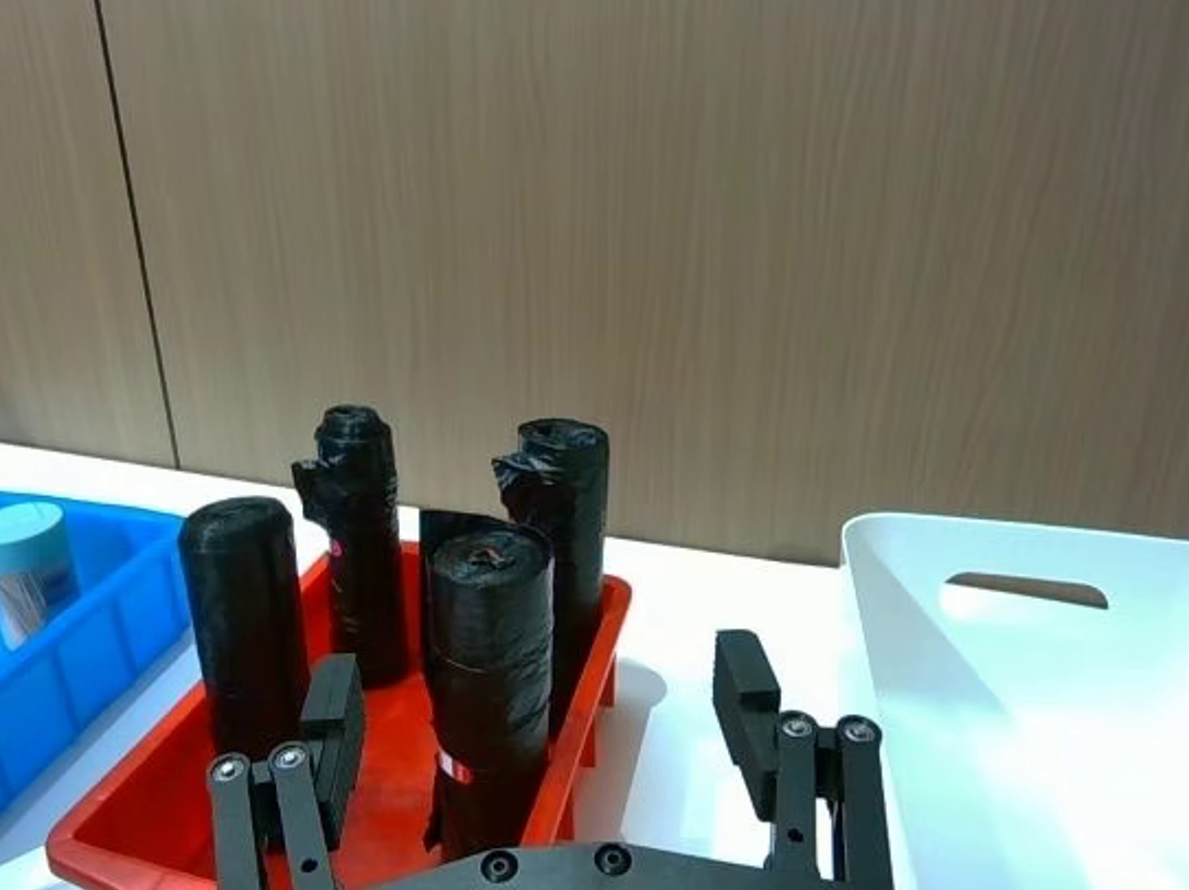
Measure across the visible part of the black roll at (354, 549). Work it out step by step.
True size ≈ 16.2 cm
Opposite edges: (335, 406), (372, 684)
Apparent size = sqrt((372 - 335)^2 + (684 - 406)^2) = 280 px
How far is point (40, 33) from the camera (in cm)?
65.8
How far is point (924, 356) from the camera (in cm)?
54.3
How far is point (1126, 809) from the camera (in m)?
0.408
